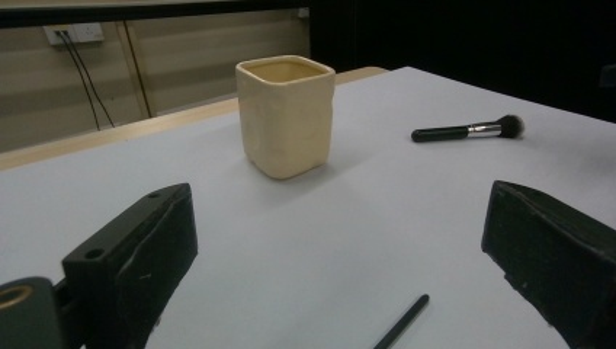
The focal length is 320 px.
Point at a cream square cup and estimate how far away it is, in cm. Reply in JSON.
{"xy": [304, 108], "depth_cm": 30.1}
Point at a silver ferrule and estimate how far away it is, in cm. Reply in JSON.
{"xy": [485, 128], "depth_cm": 43.1}
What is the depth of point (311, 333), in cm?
20.4
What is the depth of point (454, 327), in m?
0.210
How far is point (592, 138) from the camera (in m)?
0.444
